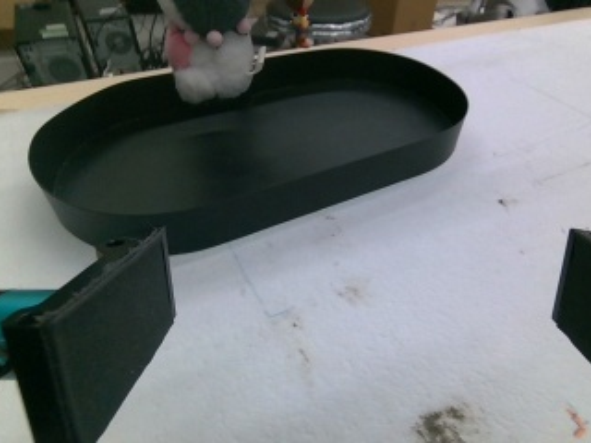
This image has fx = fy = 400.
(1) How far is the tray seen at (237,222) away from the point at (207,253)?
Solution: Approximately 2.3 centimeters.
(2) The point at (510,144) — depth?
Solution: Approximately 30.3 centimeters.
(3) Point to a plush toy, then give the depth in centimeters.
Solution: (209,56), 26.1 centimeters
